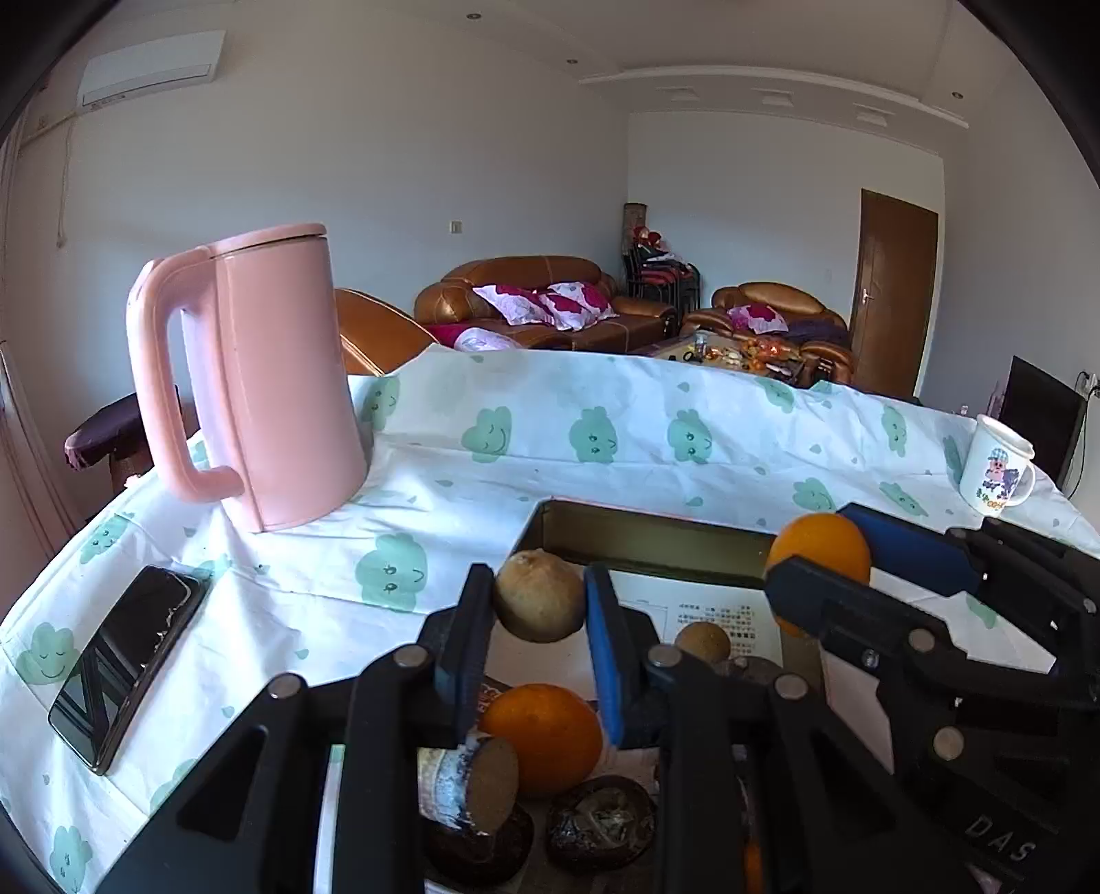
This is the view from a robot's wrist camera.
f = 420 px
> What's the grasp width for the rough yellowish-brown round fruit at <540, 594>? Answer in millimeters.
23 millimeters
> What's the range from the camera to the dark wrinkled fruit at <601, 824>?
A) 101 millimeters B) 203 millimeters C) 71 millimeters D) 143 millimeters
A
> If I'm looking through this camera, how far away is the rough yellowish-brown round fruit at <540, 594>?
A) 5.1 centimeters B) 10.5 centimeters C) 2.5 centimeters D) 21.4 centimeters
B
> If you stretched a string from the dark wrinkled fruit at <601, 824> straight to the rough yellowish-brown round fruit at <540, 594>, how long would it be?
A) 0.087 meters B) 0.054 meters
A
